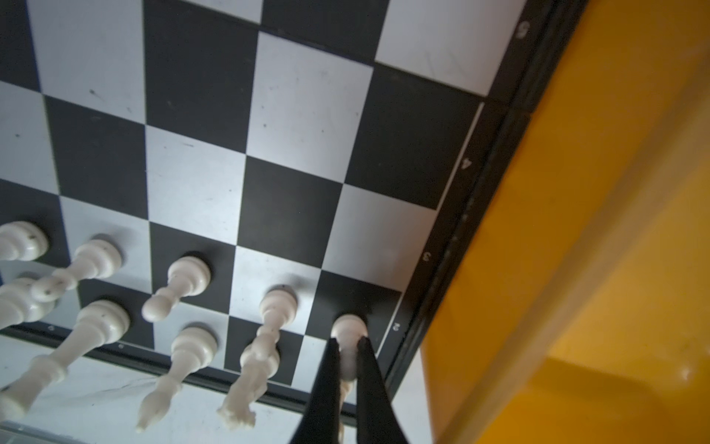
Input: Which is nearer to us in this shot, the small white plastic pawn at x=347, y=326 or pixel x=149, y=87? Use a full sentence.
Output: Of the two, the small white plastic pawn at x=347, y=326 and pixel x=149, y=87, the one nearest the camera is pixel x=149, y=87.
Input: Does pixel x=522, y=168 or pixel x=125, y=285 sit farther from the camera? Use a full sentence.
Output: Of pixel x=522, y=168 and pixel x=125, y=285, the more remote from the camera is pixel x=125, y=285.
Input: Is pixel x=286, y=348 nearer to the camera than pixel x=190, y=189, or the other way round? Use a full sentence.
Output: Of pixel x=190, y=189 and pixel x=286, y=348, the camera is closer to pixel x=190, y=189.
